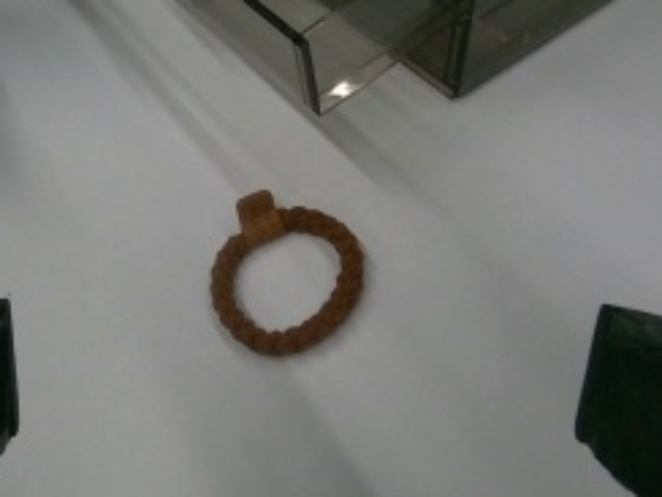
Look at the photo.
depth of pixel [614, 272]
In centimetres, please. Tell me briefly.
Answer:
Depth: 19.7 centimetres.
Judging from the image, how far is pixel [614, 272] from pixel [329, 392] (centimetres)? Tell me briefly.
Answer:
roughly 9.5 centimetres
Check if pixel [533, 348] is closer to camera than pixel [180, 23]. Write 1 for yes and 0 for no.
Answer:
1
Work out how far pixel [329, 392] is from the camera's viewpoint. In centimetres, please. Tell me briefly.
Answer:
18.1 centimetres.
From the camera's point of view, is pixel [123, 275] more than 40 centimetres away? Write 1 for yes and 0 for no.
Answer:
0
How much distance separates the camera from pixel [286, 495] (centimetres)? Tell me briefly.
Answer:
Depth: 16.5 centimetres.
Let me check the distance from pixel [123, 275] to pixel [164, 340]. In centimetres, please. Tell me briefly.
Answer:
Looks like 3.3 centimetres.
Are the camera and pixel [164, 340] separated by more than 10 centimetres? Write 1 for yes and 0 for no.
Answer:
1
